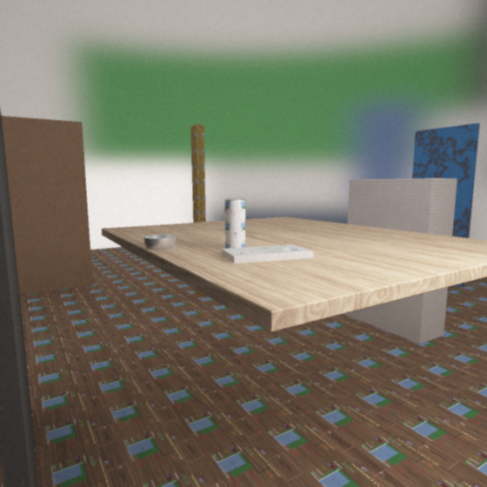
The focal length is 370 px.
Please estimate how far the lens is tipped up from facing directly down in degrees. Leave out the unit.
81
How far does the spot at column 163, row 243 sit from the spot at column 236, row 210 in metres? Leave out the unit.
0.21
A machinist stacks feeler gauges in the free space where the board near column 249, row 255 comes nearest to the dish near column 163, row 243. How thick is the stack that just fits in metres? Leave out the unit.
0.16
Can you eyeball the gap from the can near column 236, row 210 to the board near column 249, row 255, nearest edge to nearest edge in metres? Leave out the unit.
0.04
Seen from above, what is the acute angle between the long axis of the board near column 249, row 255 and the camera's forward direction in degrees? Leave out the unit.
71
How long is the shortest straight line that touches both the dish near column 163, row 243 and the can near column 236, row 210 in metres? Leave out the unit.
0.14
